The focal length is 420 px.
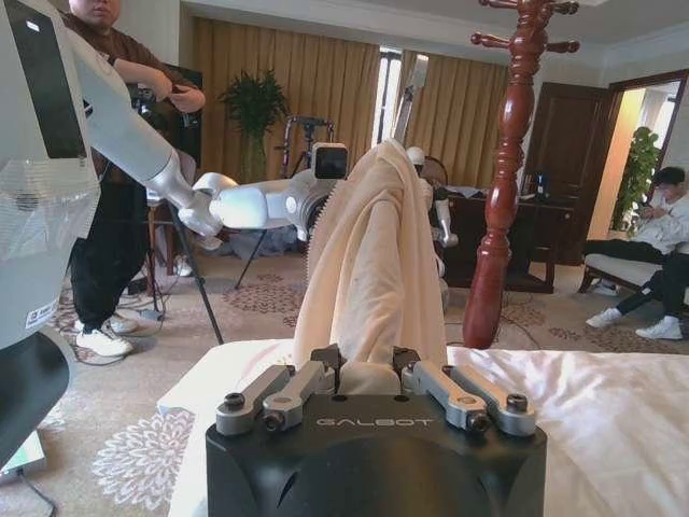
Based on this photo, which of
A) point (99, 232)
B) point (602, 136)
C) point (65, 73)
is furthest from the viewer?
point (602, 136)

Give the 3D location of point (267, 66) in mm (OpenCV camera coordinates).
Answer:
(-818, -2213, 4731)

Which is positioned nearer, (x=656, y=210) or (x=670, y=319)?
(x=670, y=319)

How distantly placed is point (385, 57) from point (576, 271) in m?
3.293

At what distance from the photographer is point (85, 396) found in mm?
1635

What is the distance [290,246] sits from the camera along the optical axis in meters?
4.162

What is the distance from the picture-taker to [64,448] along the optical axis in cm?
136.0

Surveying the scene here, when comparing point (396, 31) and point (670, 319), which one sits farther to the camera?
point (396, 31)

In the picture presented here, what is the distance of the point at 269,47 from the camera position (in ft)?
15.360

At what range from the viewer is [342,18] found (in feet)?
13.766

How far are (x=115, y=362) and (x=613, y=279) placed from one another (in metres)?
3.759

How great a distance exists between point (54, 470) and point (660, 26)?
18.060ft

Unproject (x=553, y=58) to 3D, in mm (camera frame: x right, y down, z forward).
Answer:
(2375, -2258, 4625)

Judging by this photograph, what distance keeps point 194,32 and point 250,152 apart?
4.557 feet

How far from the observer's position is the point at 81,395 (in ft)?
5.383

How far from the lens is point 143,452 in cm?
137.5

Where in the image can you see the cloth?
(371, 259)

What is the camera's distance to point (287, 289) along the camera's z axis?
3172mm
